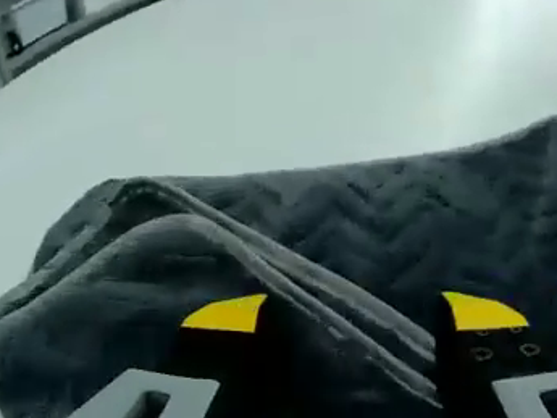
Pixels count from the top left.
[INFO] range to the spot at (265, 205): 18.5 cm
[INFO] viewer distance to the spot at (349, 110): 25.2 cm
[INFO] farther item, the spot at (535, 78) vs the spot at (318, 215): the spot at (535, 78)
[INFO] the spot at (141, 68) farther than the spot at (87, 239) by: 26.7 cm
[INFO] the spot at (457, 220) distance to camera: 14.9 cm
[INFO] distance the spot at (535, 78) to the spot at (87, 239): 37.5 cm
